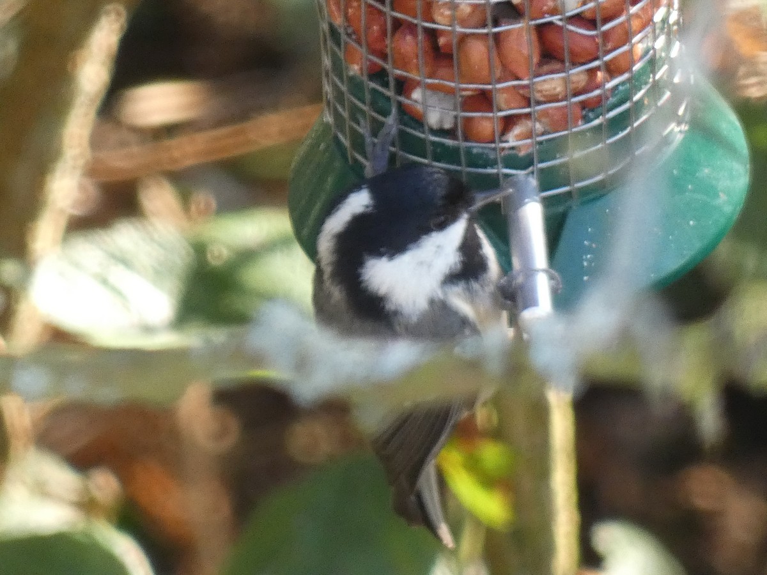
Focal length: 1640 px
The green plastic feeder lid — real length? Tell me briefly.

Roughly 10.6 centimeters.

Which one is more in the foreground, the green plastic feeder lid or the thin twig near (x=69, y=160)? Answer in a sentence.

The closer one is the green plastic feeder lid.

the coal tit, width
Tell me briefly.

roughly 4.3 centimeters

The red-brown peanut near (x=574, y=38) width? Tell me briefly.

About 1.1 centimeters.

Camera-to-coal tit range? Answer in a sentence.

It's about 38.8 centimeters away.

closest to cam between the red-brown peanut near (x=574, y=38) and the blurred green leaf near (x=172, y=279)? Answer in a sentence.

That's the red-brown peanut.

